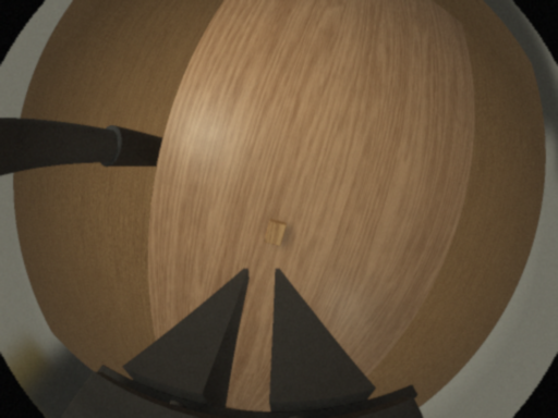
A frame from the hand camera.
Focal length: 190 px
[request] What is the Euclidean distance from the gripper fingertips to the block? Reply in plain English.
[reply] The distance separating the block from the fingertips is 17.5 centimetres.
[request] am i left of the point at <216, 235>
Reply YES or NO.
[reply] NO
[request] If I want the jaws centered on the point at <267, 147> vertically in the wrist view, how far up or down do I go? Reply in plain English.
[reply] The TCP, moving up or down in the tool frame to center on the point at <267, 147>, needs to go 11.0 centimetres up.
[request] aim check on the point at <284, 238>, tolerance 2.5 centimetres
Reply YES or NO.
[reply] NO
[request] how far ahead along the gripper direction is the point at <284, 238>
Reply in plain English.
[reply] Looking down the gripper's axis, the fingertips are behind the point at <284, 238> by 19.4 centimetres.
